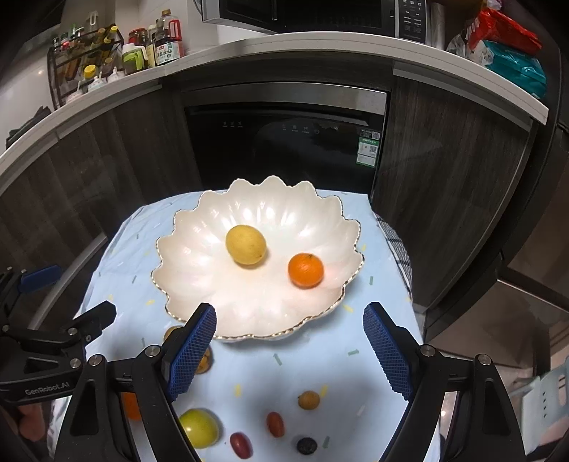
Question: Depth estimate for point <456, 120>, please. Tell me briefly.
Answer: I'd say 292 millimeters.

Question: From point <110, 180>, how far is point <215, 216>? Tell me briefly.
Answer: Close to 413 millimeters.

Question: point <153, 328> or point <246, 193> nearer to camera
Tell me briefly.
Answer: Closer: point <153, 328>

